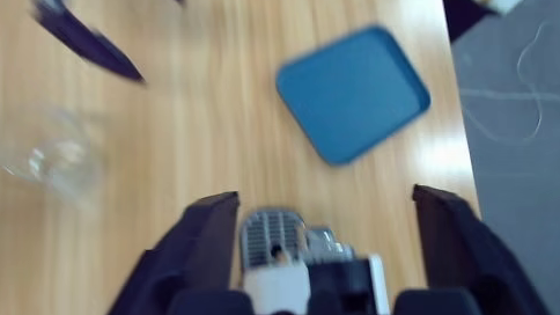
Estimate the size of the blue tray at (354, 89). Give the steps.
Real size: about 16.7 cm
Opposite edges: (324, 46), (383, 139)
Apparent size = sqrt((383 - 324)^2 + (139 - 46)^2) = 110 px
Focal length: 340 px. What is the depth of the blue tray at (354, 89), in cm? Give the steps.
Distance = focal length * real size / apparent size = 340 * 16.7 / 110 = 51.6 cm
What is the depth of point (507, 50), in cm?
185.9
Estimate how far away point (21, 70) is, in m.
0.378
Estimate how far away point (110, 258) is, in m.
0.378
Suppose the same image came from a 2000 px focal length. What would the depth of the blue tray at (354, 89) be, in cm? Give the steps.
Distance = focal length * real size / apparent size = 2000 * 16.7 / 110 = 303.6 cm
